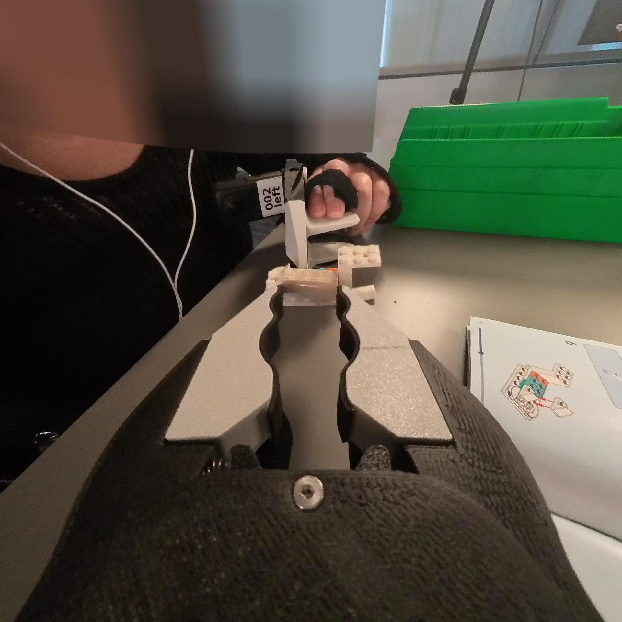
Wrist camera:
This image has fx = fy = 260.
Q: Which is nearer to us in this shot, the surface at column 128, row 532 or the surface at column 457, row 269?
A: Going with the surface at column 128, row 532.
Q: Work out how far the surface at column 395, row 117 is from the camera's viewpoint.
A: Roughly 2.406 m.
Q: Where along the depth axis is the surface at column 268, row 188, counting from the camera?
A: It's roughly 0.283 m from the lens.
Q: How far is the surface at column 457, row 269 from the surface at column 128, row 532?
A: Estimated: 0.306 m.
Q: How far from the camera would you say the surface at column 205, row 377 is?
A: The surface at column 205, row 377 sits about 0.080 m away.
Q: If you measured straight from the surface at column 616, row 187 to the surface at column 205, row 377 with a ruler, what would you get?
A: It's about 0.384 m.
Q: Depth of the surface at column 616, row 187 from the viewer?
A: Around 0.245 m.
